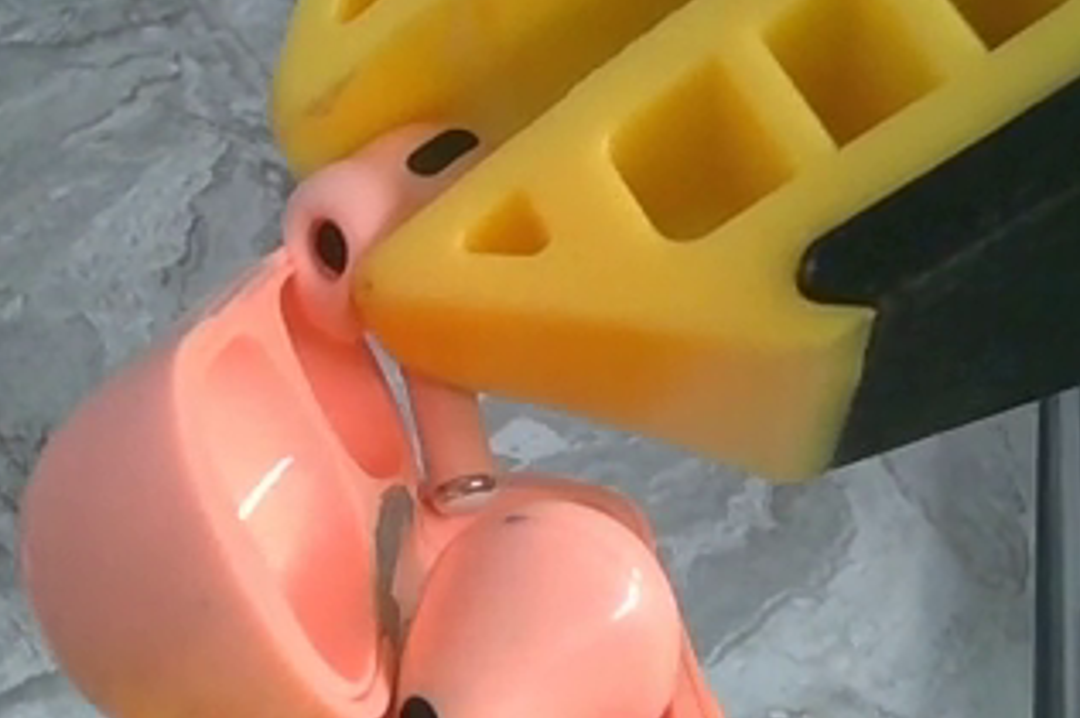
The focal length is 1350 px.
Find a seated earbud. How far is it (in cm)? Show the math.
Pixel: (541, 654)
Edge pixels: (401, 656), (681, 656)
Size in the image = 681 − 401 = 280 px
True size ≈ 1.5 cm
Depth = focal length × true size / size in the image = 1350 × 1.5 / 280 = 7.2 cm
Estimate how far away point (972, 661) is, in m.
0.478
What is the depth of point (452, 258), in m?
0.096
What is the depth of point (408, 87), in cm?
10.9
